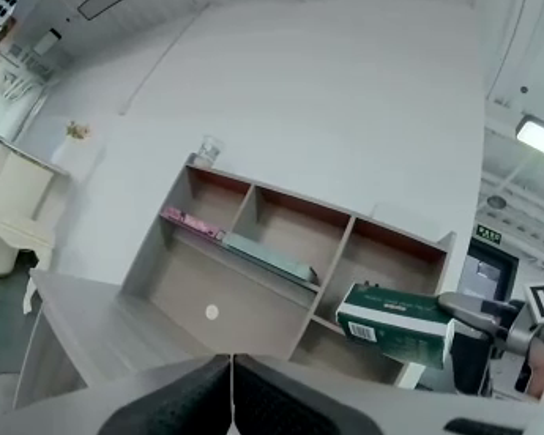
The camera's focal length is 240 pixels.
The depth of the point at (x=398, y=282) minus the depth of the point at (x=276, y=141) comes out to -29.1 centimetres.
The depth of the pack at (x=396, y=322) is 29.7 centimetres.
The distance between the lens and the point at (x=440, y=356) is 25.5 centimetres.
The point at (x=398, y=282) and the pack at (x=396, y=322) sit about 40.4 centimetres from each other.
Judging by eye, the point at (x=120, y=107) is 147.4 centimetres from the camera.
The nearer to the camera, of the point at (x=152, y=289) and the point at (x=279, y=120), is the point at (x=152, y=289).
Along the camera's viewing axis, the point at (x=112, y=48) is 220.9 centimetres out.
